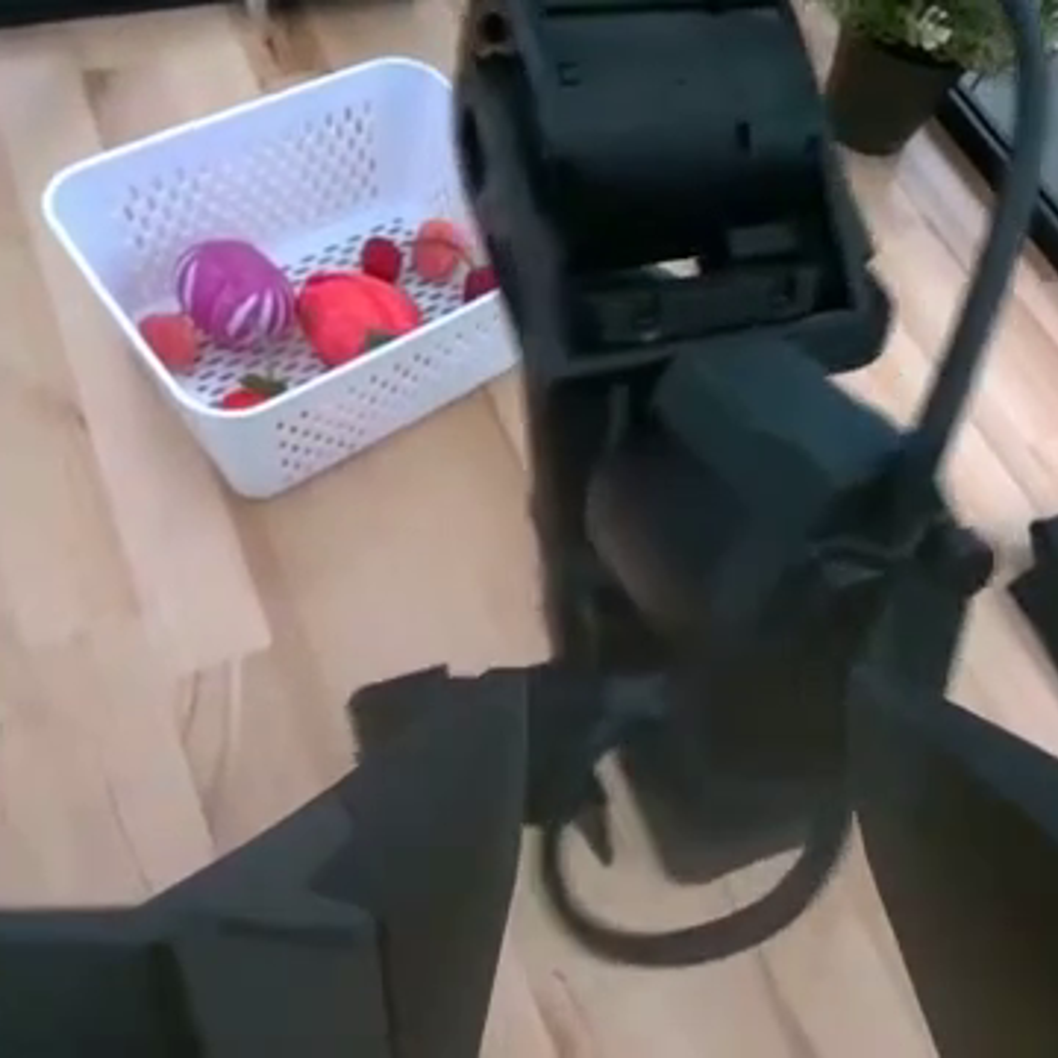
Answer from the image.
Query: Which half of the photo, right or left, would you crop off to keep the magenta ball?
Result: Right
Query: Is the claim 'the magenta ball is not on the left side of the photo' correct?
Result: No
